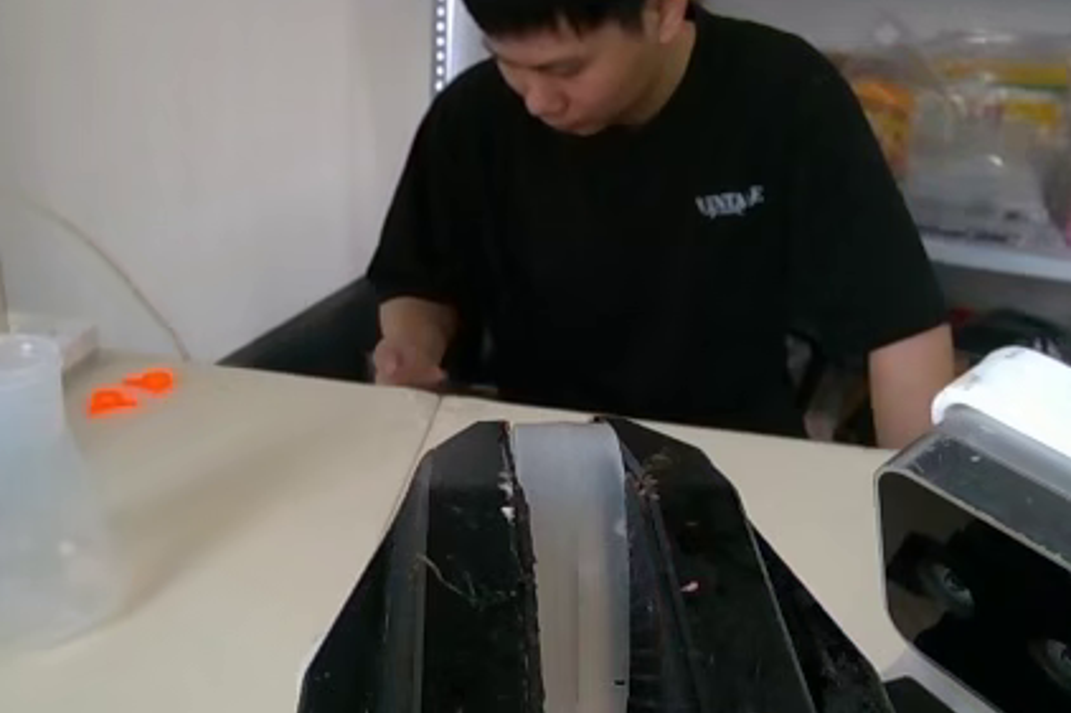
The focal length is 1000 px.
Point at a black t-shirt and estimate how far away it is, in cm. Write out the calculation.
Position in the image: (635, 265)
Opposite edges: (402, 177), (923, 249)
Size in the image = √((923 - 402)² + (249 - 177)²) = 526 px
Real size ≈ 50.8 cm
Distance = focal length · real size / size in the image = 1000 · 50.8 / 526 = 96.6 cm
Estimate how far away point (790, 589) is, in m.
0.075
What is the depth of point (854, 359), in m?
0.954
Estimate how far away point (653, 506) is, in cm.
7.8
